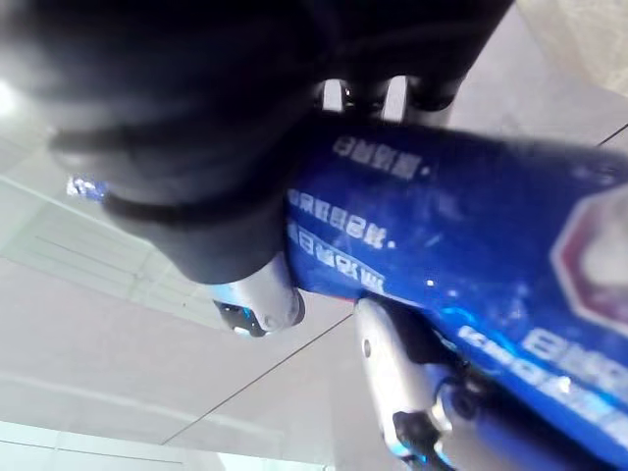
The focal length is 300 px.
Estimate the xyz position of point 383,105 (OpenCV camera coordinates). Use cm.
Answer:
(2.8, -5.1, 10.7)

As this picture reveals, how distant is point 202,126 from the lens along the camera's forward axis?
0.180 feet

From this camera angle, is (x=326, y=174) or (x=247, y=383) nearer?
(x=326, y=174)

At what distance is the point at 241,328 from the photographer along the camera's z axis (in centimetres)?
11.4

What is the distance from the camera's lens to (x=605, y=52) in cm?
19.0

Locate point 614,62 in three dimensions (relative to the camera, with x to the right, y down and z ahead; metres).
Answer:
(0.204, -0.122, 0.187)

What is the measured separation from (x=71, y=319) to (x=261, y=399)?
426 millimetres

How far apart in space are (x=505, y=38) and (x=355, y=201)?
34.6 centimetres

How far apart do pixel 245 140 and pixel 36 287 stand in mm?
632

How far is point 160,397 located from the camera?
27.37 inches

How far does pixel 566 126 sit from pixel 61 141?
438mm

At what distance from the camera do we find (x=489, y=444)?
3.78 inches

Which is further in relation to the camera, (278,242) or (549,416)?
(278,242)

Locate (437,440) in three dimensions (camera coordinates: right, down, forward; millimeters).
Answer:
(40, 59, 89)

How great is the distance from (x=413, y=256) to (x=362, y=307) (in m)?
0.025

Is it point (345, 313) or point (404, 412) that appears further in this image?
point (345, 313)

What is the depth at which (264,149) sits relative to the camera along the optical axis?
66 mm

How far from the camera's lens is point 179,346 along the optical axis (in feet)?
1.908

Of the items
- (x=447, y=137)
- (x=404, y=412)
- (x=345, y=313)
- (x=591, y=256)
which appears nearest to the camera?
(x=591, y=256)

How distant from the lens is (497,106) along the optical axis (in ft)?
1.335

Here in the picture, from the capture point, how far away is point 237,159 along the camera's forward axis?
6.2cm

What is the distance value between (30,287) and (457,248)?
66.4 centimetres

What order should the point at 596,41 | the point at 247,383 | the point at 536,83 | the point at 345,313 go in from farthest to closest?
the point at 247,383, the point at 345,313, the point at 536,83, the point at 596,41
